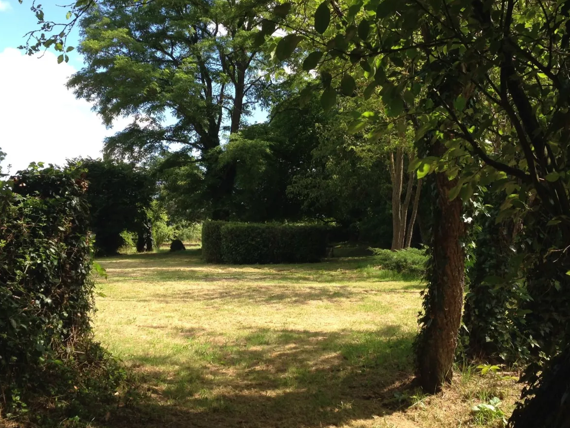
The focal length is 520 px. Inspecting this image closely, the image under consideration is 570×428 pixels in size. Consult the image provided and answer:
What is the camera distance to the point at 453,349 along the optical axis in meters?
5.06

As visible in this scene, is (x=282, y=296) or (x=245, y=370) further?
(x=282, y=296)

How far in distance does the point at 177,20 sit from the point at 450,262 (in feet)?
86.1

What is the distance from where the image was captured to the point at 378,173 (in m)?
22.9

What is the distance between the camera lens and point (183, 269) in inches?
749

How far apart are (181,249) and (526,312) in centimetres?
3062

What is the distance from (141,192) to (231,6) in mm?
15077

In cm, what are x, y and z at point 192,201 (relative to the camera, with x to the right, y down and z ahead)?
(-520, -68, 2889)

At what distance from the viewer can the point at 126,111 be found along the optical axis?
2854cm

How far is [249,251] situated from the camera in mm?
21532

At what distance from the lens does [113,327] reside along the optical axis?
789 centimetres

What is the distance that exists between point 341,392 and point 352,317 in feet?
13.5

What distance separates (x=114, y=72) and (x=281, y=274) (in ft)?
49.8

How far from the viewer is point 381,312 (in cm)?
980

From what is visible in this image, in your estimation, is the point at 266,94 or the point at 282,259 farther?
the point at 266,94

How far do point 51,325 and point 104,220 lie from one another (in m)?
26.3

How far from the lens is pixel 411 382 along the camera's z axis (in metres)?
5.27

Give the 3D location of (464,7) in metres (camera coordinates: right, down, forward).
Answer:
(0.65, -0.75, 1.91)

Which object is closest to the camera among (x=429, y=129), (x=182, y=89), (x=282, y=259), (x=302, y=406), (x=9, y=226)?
(x=429, y=129)

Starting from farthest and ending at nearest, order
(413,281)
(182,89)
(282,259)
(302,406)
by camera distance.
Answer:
(182,89) > (282,259) > (413,281) > (302,406)

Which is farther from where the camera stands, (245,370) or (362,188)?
(362,188)

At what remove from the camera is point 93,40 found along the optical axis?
26.6 meters

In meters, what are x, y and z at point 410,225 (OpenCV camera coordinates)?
(4.93, 0.47, 20.50)
